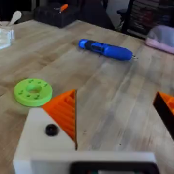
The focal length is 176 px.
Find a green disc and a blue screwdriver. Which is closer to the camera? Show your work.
Green disc: pixel (32, 92), depth ≈ 43.8 cm
Blue screwdriver: pixel (107, 49), depth ≈ 66.0 cm
Compare the depths: 43.8 < 66.0
Closer: green disc
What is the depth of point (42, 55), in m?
0.61
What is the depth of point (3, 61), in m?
0.54
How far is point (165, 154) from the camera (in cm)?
35.8
